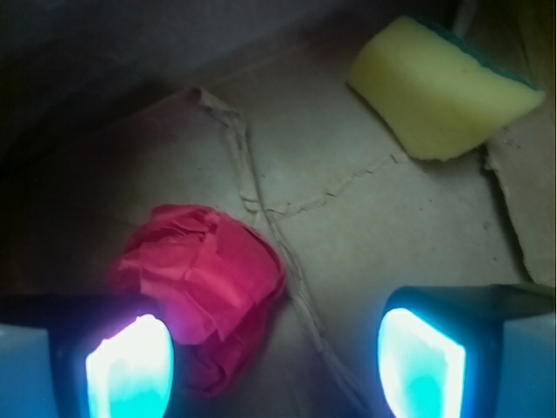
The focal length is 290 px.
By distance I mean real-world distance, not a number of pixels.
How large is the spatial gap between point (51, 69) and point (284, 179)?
3.61 inches

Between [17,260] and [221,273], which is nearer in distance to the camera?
[221,273]

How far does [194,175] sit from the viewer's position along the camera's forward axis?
0.116 metres

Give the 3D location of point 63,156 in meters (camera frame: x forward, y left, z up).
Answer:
(0.114, 0.083, 0.023)

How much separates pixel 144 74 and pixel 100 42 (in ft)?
0.068

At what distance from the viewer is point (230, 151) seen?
0.117m

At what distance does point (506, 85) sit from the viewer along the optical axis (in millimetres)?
88

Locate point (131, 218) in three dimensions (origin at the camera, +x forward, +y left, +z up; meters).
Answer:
(0.113, 0.053, -0.002)

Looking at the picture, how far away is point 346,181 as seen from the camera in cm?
12.2

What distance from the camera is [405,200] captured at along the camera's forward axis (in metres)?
0.123

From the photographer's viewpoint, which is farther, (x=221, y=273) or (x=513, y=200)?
(x=513, y=200)

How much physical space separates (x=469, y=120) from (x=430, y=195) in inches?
1.56

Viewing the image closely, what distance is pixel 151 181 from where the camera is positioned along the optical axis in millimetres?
115

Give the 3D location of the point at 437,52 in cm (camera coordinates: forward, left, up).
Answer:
(9.6, -6.1, 5.6)

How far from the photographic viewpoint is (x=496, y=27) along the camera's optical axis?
128 mm

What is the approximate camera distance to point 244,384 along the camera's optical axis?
109 mm

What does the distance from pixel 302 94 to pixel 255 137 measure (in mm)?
28

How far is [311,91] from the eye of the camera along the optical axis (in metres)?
0.125

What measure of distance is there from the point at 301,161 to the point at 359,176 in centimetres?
2.6

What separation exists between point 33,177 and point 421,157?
0.536 ft
